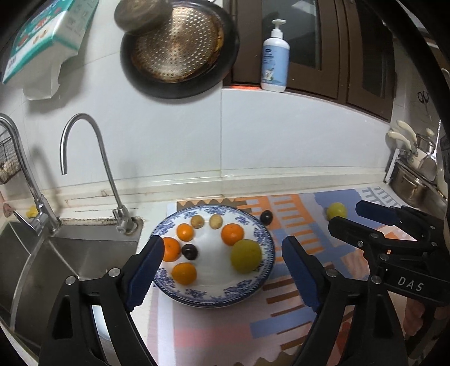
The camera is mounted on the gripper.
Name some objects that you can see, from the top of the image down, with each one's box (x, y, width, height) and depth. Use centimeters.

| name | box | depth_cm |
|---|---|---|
| black frying pan | [121, 0, 118, 99] | 25.7 |
| white pump bottle | [261, 19, 29, 73] | 26.2 |
| metal faucet | [60, 113, 77, 121] | 30.2 |
| colorful patterned mat | [147, 187, 265, 179] | 16.8 |
| blue and white plate | [152, 205, 123, 103] | 22.5 |
| dark round fruit | [260, 210, 13, 16] | 32.9 |
| small brown longan | [209, 214, 14, 15] | 31.6 |
| small brown longan | [190, 215, 14, 14] | 31.9 |
| orange fruit | [221, 223, 23, 23] | 27.8 |
| orange fruit | [176, 223, 18, 19] | 28.5 |
| orange fruit | [163, 237, 18, 25] | 25.1 |
| yellow-green round fruit | [230, 239, 32, 35] | 22.8 |
| dark round fruit | [181, 244, 17, 16] | 25.5 |
| orange fruit | [171, 263, 26, 22] | 21.7 |

